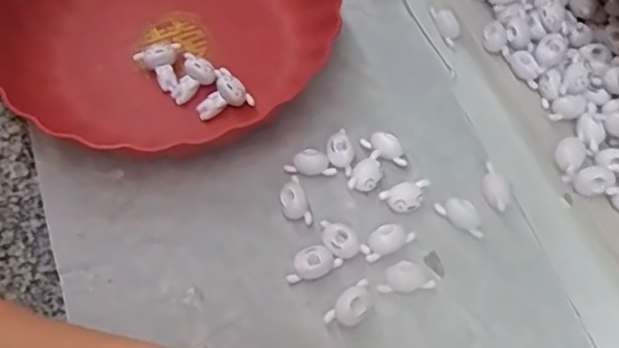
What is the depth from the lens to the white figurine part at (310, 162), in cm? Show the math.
Edge pixels: (283, 169), (336, 169)
Physical span across the line of sight ≈ 3.5 cm
Apparent span = 336 - 283 = 53 px
Focal length ≈ 610 px
Depth = focal length · physical span / apparent span = 610 · 3.5 / 53 = 40.3 cm
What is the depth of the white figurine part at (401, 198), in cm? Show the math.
Edge pixels: (382, 201), (428, 181)
Physical span across the line of sight ≈ 3.2 cm
Apparent span = √((428 - 382)² + (201 - 181)²) = 50 px
Depth = focal length · physical span / apparent span = 610 · 3.2 / 50 = 39.0 cm
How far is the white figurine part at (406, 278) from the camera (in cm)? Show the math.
Edge pixels: (376, 286), (434, 285)
Physical span across the line of sight ≈ 3.5 cm
Apparent span = √((434 - 376)² + (286 - 285)²) = 58 px
Depth = focal length · physical span / apparent span = 610 · 3.5 / 58 = 36.8 cm
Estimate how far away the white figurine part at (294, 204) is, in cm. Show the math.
Edge pixels: (291, 176), (308, 226)
Physical span across the line of sight ≈ 3.4 cm
Apparent span = √((308 - 291)² + (226 - 176)²) = 53 px
Depth = focal length · physical span / apparent span = 610 · 3.4 / 53 = 39.1 cm
